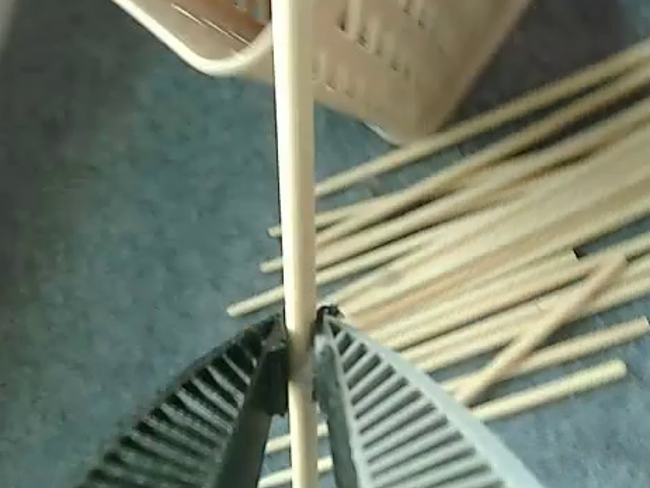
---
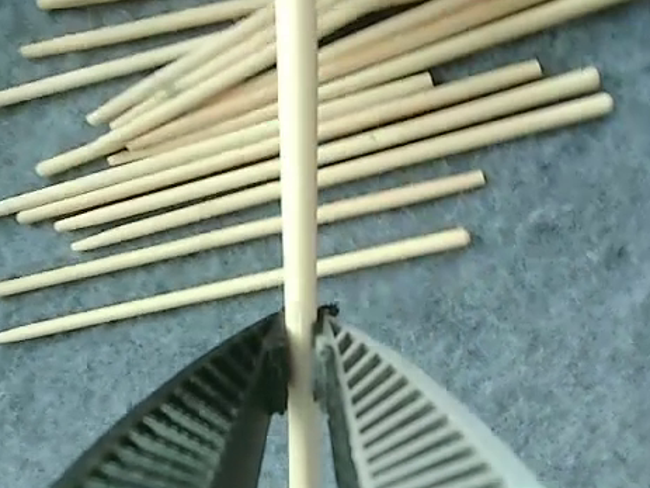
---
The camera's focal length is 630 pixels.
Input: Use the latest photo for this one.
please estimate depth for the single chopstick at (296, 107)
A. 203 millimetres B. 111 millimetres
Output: B.
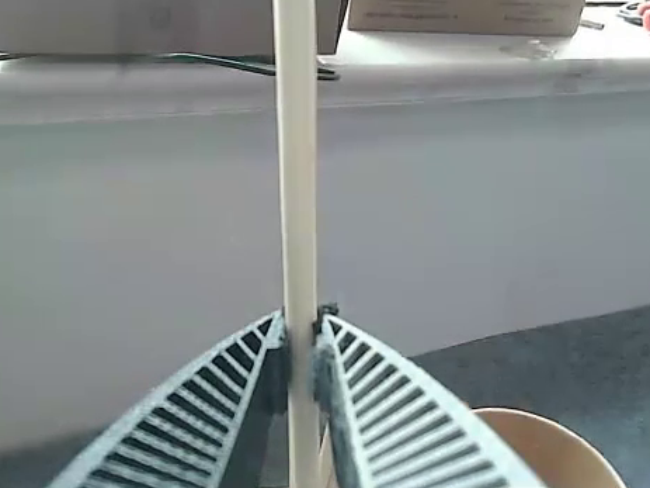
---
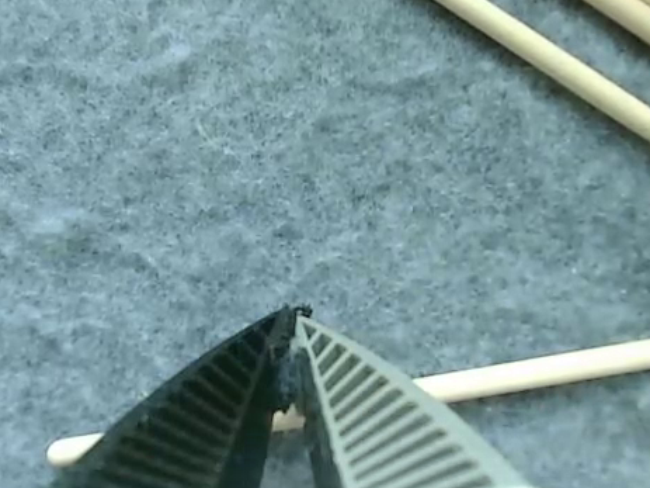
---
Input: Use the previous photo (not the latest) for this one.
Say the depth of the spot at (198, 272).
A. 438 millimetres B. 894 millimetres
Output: A.
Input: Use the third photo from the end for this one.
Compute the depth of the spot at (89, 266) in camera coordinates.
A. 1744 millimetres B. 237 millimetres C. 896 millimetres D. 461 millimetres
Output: B.
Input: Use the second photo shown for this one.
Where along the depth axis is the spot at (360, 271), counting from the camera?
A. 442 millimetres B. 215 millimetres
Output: B.
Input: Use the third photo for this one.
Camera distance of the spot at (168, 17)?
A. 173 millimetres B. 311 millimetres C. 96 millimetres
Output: B.
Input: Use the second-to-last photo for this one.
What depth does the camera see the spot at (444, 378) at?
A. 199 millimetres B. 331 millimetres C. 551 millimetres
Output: C.
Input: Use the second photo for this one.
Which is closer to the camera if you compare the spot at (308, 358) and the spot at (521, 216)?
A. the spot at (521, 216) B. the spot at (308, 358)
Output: B.
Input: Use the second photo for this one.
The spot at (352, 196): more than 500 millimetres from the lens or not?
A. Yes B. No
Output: B.
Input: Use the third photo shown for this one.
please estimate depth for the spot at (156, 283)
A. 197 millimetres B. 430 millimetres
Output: B.
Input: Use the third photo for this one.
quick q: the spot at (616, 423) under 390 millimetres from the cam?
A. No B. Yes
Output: A.
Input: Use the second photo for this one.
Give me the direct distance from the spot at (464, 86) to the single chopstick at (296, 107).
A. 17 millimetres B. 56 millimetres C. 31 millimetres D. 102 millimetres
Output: D.
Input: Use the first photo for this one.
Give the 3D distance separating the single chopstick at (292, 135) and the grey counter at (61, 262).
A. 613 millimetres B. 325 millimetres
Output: B.
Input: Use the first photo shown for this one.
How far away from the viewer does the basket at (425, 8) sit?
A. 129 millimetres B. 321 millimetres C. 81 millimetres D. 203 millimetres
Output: D.
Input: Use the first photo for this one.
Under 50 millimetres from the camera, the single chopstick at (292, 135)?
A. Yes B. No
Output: B.
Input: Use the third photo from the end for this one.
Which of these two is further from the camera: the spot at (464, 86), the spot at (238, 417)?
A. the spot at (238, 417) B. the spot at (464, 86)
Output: B.
